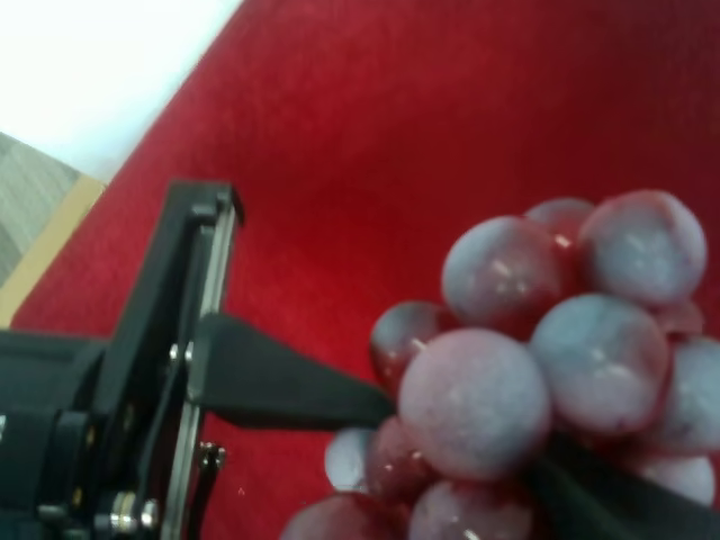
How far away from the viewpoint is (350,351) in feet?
1.25

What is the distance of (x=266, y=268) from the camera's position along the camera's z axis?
404 mm

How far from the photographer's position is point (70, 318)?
0.43m

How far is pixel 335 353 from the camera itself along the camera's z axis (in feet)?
1.26
